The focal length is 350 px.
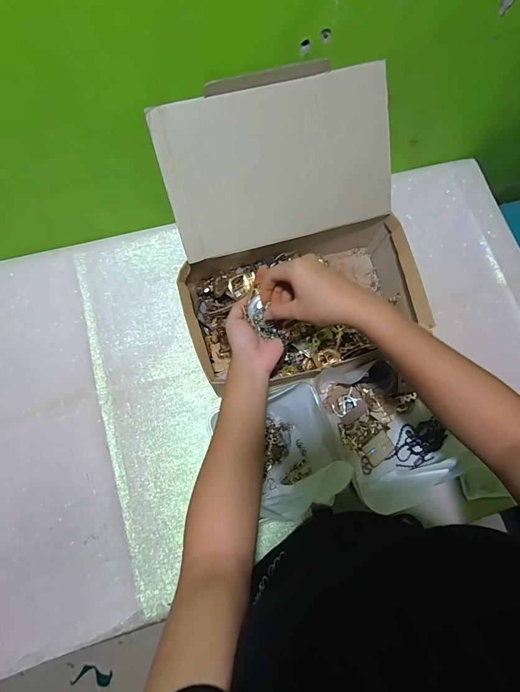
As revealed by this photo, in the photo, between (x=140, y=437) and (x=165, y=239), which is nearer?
(x=140, y=437)

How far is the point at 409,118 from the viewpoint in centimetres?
59.7

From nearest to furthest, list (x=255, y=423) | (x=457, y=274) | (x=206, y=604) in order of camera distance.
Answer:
(x=206, y=604) → (x=255, y=423) → (x=457, y=274)

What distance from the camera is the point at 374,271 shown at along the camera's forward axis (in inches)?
24.54

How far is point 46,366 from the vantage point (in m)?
0.57

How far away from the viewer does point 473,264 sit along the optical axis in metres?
0.63

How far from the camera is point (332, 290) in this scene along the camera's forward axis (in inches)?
13.90

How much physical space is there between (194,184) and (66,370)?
0.35 m

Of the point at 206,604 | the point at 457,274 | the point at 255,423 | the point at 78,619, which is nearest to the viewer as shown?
the point at 206,604

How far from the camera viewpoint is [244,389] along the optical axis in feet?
1.35

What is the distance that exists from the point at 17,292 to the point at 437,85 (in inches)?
29.89

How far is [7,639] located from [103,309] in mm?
478

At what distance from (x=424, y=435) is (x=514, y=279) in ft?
1.05

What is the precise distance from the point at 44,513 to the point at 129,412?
0.592ft

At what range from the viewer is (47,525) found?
50.6 centimetres

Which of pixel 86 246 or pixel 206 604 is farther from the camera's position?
pixel 86 246

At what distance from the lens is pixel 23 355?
1.890ft

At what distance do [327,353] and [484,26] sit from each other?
0.48 metres

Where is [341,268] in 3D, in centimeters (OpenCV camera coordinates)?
(14.5, -13.8, 62.5)

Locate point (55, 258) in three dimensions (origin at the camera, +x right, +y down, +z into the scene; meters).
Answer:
(-0.365, -0.157, 0.629)

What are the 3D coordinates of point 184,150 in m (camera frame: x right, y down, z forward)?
(-0.098, -0.254, 0.459)

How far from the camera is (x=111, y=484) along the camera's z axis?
1.724 ft

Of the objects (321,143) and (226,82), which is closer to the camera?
(226,82)
